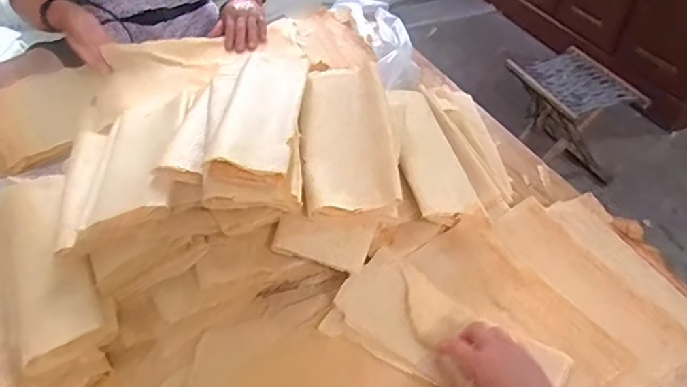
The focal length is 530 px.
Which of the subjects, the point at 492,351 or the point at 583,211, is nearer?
the point at 492,351

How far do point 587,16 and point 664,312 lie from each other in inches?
61.15

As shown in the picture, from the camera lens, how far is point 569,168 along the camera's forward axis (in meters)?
1.618

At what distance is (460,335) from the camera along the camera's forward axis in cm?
58.0

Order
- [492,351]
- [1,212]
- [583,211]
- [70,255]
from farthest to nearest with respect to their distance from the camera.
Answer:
[583,211] → [1,212] → [70,255] → [492,351]

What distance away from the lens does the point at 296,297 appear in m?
0.699

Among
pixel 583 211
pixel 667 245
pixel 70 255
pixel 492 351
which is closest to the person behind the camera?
pixel 492 351

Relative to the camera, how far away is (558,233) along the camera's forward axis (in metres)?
0.758

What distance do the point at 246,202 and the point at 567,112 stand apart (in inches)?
40.81

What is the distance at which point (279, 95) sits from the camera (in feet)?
2.381

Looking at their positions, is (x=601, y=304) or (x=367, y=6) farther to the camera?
(x=367, y=6)

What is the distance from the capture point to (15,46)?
4.585 feet

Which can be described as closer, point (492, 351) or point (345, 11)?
point (492, 351)

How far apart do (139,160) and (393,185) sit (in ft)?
1.088

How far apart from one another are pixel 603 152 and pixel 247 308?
4.431 ft

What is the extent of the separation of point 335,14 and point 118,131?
2.080ft

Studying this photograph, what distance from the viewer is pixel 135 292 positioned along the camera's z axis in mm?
647

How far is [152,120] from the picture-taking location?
774 millimetres

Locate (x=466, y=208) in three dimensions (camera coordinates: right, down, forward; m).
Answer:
(0.166, 0.021, 0.718)

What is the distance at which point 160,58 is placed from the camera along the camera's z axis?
108.5cm

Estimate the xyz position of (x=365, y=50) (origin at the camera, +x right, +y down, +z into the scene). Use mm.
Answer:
(47, -304, 1132)

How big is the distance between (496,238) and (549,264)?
0.254ft

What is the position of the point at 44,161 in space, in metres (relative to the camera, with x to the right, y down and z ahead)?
(-0.494, -0.052, 0.881)
